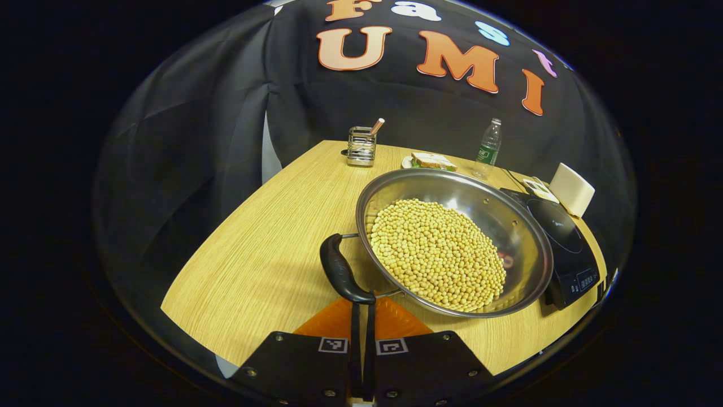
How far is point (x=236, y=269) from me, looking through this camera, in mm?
Close to 178 mm.
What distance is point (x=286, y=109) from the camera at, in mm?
Around 701 mm.
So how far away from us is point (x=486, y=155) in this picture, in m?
Roughly 0.425 m.
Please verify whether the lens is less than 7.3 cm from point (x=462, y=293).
nope
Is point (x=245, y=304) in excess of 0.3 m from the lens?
nope
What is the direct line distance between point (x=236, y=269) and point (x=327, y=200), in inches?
That's roughly 8.1 in.
